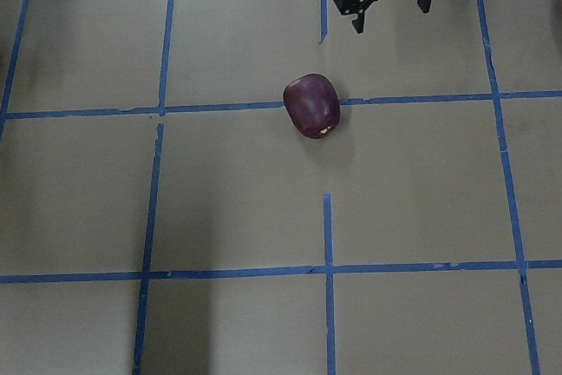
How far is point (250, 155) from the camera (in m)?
0.861
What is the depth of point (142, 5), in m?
0.978
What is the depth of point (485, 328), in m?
0.745
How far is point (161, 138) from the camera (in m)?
0.872
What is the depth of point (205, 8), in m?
0.963
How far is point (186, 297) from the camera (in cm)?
77.7
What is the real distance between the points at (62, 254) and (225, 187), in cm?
23.1
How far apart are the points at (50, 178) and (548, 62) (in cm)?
74.0
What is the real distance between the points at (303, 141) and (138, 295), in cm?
30.0
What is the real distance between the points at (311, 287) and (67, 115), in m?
0.444
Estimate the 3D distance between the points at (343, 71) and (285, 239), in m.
0.262
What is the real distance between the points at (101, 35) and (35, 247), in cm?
33.5
